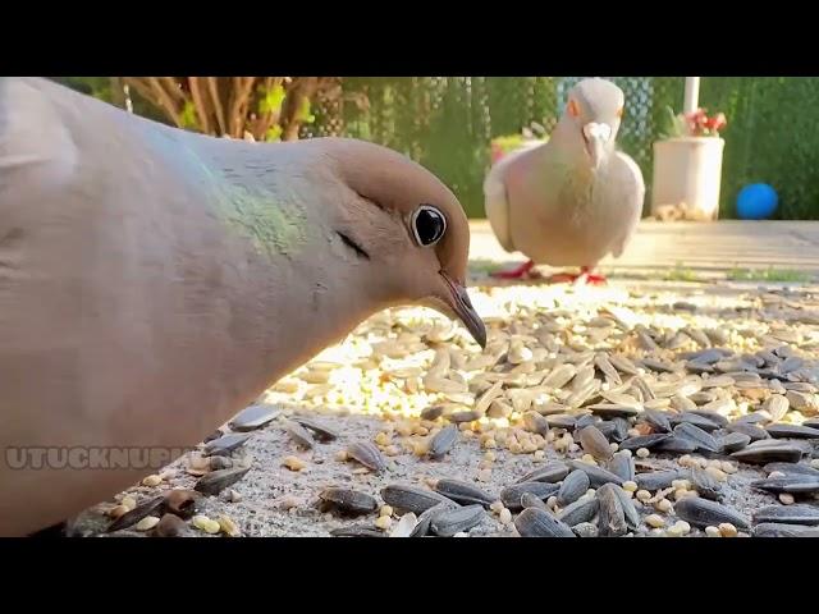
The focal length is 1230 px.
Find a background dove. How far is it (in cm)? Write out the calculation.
Position in the image: (568, 189)
Endpoints: (517, 276), (614, 85)
Apparent size = √((614 - 517)² + (276 - 85)²) = 214 px
Physical size ≈ 20.0 cm
Distance from the camera = focal length · physical size / apparent size = 1230 · 20.0 / 214 = 115.0 cm
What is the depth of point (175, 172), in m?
0.63
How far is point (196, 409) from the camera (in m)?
0.63
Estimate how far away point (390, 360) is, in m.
0.90
